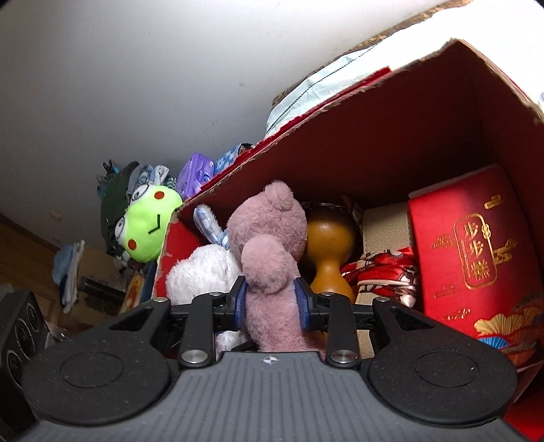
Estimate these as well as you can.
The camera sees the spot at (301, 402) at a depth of 4.2 cm.
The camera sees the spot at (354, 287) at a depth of 19.5 cm.
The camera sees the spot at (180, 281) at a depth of 18.5 cm.
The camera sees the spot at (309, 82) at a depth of 43.1 cm.
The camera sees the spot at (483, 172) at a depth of 13.0 cm.
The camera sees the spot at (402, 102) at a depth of 12.8 cm.
